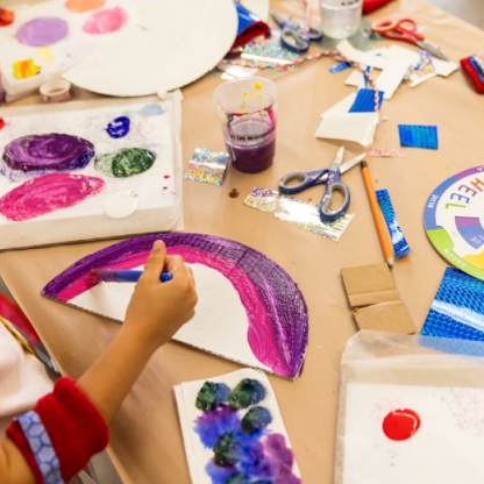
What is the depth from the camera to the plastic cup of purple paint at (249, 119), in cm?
89.6
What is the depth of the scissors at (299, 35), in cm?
115.1
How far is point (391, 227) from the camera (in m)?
0.807
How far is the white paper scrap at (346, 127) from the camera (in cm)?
96.3
